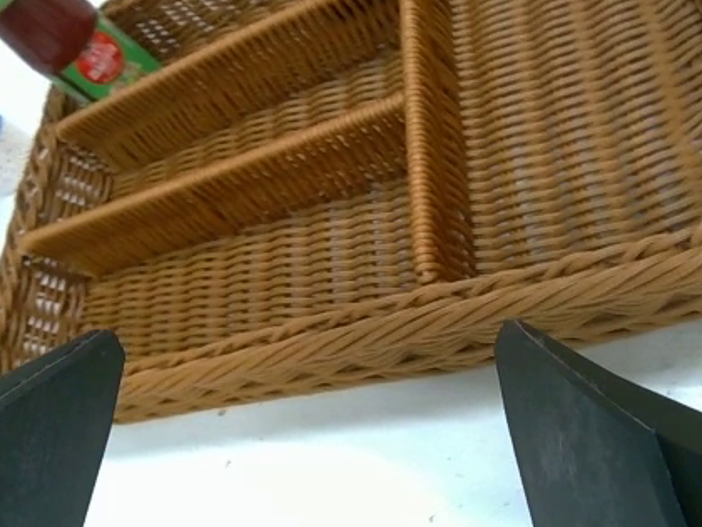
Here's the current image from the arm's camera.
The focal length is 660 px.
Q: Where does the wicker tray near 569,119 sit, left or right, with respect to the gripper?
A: Pretty sure it's right.
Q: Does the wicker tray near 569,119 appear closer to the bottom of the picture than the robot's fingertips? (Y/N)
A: N.
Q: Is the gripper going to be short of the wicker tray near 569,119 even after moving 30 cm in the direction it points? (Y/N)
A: N
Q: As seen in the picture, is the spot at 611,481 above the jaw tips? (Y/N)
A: N.
